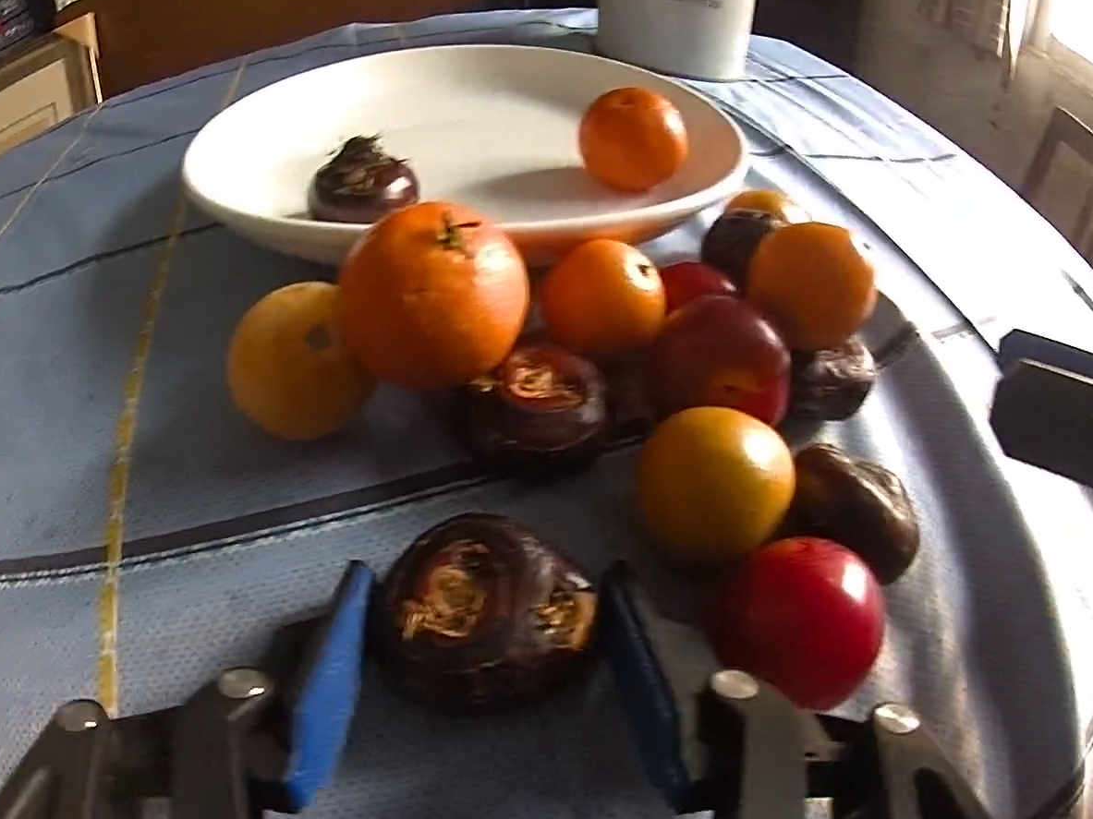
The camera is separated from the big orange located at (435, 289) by 0.12 metres.
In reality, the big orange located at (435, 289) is 0.04 metres wide.
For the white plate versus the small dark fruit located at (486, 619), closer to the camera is the small dark fruit.
